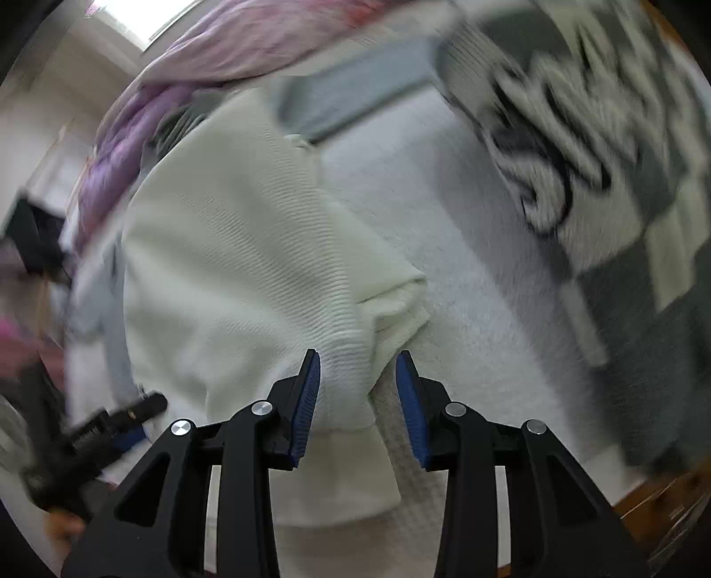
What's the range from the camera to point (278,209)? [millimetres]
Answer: 158 millimetres.
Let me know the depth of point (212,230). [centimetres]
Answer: 17.3 centimetres.
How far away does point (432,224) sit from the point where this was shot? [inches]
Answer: 8.1 inches.
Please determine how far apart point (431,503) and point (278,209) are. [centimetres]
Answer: 22.8 centimetres.
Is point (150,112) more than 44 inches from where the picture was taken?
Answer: No.
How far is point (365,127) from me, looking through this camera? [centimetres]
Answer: 26.1 centimetres.
